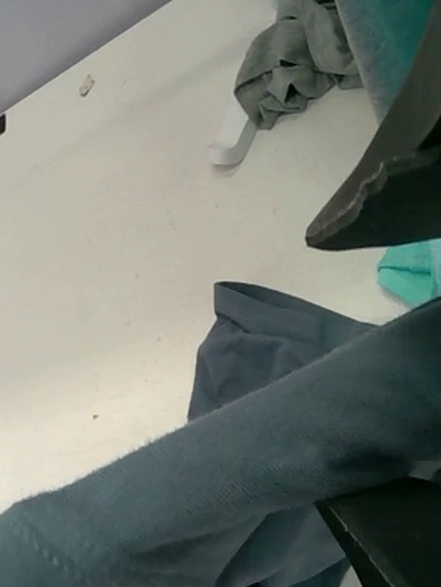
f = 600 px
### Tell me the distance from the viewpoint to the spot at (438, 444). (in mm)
127mm.

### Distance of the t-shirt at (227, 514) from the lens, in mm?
112mm.

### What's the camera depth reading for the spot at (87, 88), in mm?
798mm.

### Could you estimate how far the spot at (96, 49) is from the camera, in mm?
828mm.

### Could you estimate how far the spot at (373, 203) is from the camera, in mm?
108mm.

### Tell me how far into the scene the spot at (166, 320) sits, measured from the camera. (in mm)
604mm.

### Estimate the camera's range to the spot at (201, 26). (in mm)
716mm.

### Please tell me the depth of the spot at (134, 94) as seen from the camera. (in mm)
742mm.

